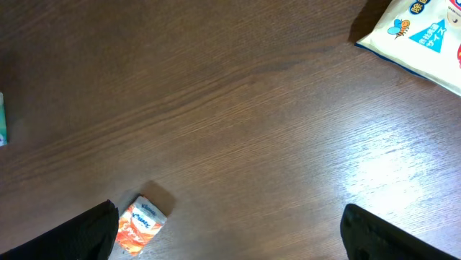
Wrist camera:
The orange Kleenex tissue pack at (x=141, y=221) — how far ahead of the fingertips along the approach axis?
about 0.177 m
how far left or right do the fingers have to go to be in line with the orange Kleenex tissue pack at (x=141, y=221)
0.126 m left
